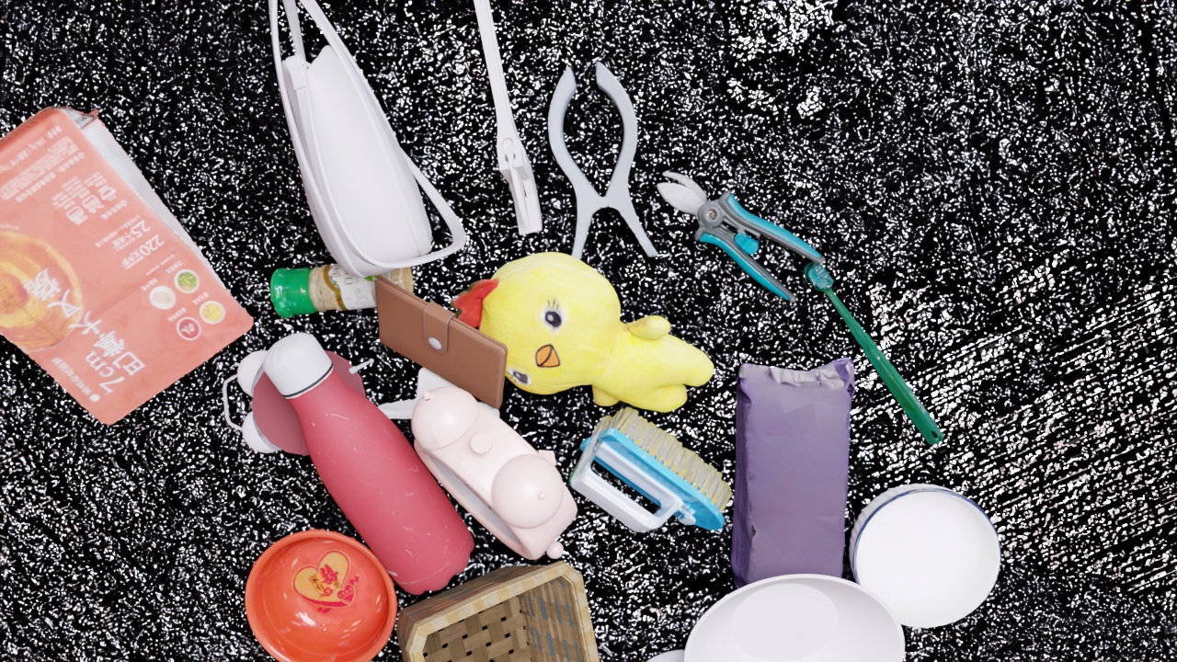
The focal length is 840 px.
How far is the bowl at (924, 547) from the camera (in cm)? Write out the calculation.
Edges: (849, 555), (1000, 555)
Real size across the line of sight ~ 12.7 cm
Size in the image = 1000 - 849 = 151 px
Depth = focal length * real size / size in the image = 840 * 12.7 / 151 = 70.6 cm
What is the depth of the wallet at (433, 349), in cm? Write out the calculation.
Edges: (376, 304), (504, 378)
Real size across the line of sight ~ 11.9 cm
Size in the image = sqrt((504 - 376)**2 + (378 - 304)**2) = 148 px
Depth = focal length * real size / size in the image = 840 * 11.9 / 148 = 67.5 cm
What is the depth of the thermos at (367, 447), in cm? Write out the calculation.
Edges: (276, 341), (447, 584)
Real size across the line of sight ~ 23.6 cm
Size in the image = sqrt((447 - 276)**2 + (584 - 341)**2) = 297 px
Depth = focal length * real size / size in the image = 840 * 23.6 / 297 = 66.7 cm
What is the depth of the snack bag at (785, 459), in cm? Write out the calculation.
Edges: (795, 370), (789, 574)
Real size across the line of sight ~ 17.1 cm
Size in the image = sqrt((795 - 789)**2 + (574 - 370)**2) = 204 px
Depth = focal length * real size / size in the image = 840 * 17.1 / 204 = 70.4 cm
